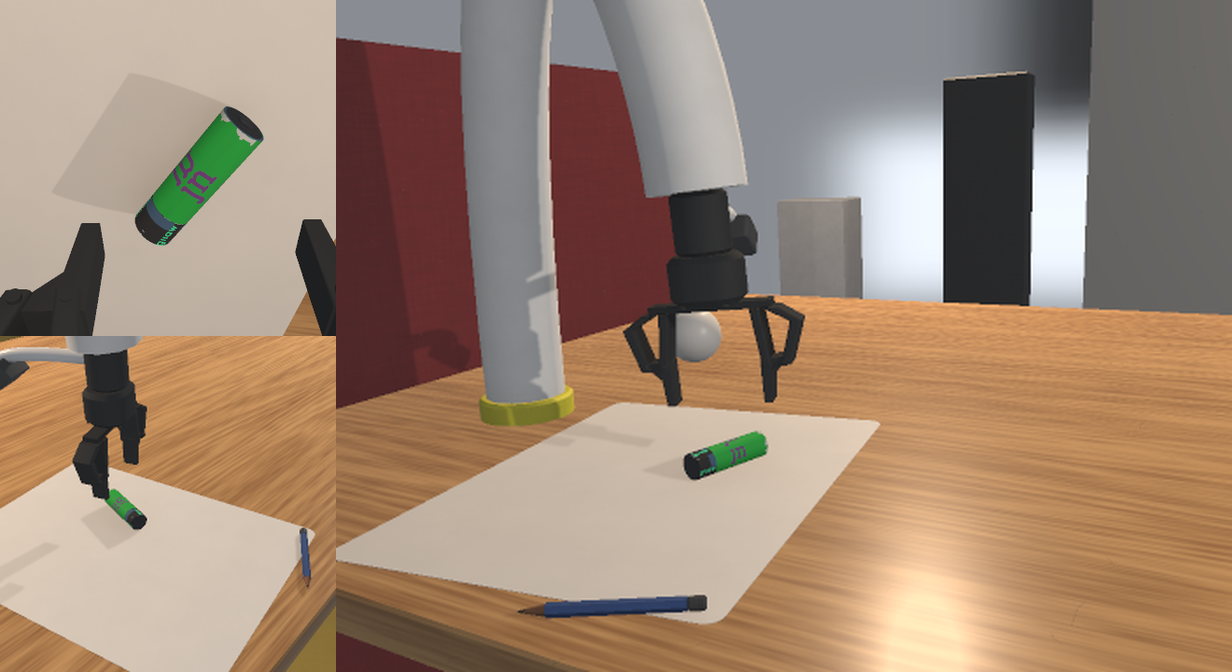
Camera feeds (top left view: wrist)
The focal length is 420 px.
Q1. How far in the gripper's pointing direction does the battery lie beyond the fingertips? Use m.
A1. 0.033

